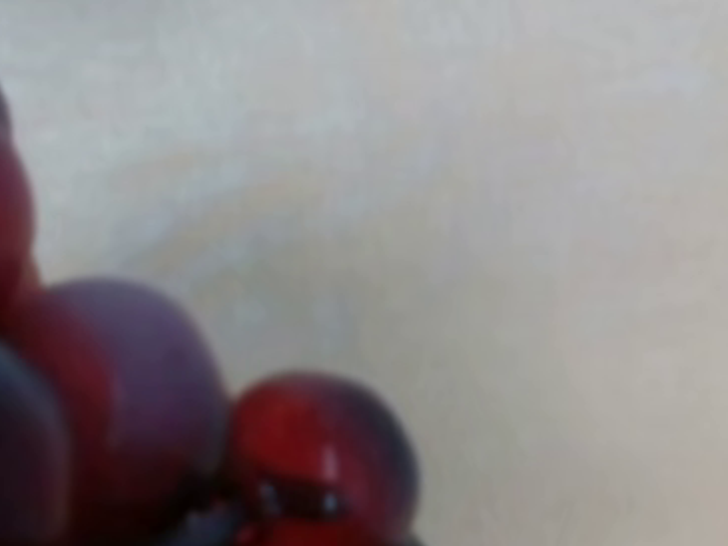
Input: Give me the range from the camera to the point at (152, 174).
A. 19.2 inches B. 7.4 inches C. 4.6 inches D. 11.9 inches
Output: D. 11.9 inches
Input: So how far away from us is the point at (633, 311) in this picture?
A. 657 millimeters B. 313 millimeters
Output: B. 313 millimeters
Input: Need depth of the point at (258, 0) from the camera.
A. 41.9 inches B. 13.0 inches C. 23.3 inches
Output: B. 13.0 inches
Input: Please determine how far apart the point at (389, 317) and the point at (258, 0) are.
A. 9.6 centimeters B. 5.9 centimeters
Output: A. 9.6 centimeters
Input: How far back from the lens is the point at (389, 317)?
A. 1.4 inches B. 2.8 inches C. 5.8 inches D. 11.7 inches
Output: D. 11.7 inches
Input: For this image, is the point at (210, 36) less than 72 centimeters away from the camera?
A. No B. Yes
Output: B. Yes
